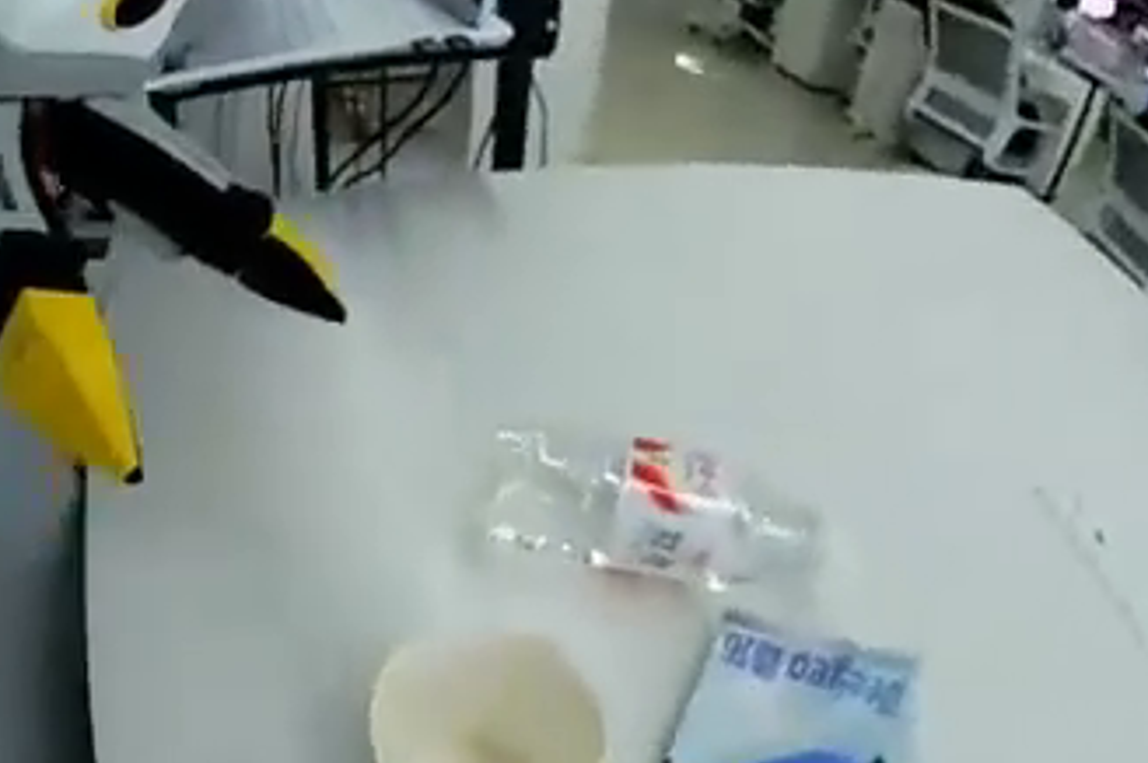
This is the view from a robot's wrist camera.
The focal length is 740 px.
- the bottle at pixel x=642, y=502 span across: 5.9 cm
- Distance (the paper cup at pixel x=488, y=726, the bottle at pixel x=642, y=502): 12.1 cm
